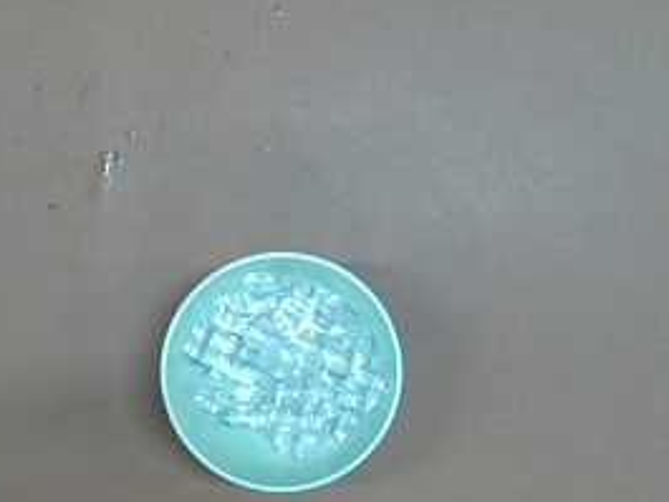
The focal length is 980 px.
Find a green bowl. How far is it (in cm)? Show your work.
Location: (241, 455)
Edge pixels: (196, 287), (364, 455)
Size in the image = sqrt((364 - 196)^2 + (455 - 287)^2) = 238 px
True size ≈ 13.5 cm
Distance from the camera = focal length * true size / size in the image = 980 * 13.5 / 238 = 55.6 cm
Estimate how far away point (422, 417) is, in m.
0.60
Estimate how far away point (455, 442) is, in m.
0.60
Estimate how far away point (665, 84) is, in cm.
57.5
